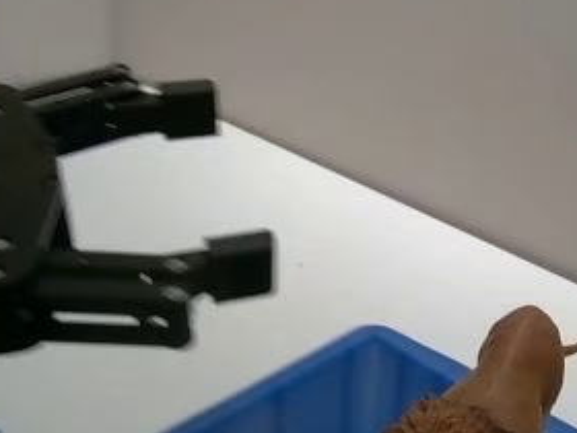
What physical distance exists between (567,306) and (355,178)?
0.254 meters

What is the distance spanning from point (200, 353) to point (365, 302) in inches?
4.81

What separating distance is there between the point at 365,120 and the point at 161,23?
0.291 meters

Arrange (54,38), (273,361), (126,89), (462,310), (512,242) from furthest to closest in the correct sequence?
(54,38) → (512,242) → (462,310) → (273,361) → (126,89)

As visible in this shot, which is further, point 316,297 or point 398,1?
point 398,1

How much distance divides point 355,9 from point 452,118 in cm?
12.8

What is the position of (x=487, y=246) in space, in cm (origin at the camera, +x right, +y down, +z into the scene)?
(16.0, 2.4, 63.9)

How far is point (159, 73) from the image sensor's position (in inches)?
36.78

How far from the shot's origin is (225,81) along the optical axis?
850mm

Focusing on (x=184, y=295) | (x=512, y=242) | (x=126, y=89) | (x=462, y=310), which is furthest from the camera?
(x=512, y=242)

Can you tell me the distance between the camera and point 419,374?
0.390m

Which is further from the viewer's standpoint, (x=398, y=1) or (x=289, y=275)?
(x=398, y=1)

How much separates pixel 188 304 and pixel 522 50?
17.38 inches

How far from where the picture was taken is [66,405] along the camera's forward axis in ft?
1.524

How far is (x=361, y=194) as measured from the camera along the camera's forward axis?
2.357 feet

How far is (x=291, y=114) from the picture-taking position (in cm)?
79.1

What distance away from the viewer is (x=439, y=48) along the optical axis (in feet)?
2.092

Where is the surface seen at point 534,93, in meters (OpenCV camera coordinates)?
(0.181, -0.091, 0.585)

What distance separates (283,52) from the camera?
0.774 m

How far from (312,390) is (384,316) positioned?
0.559 ft

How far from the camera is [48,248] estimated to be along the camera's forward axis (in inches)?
8.64

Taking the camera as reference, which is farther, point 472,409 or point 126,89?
point 126,89

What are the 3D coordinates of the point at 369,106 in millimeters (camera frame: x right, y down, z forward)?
(72, -96, 713)
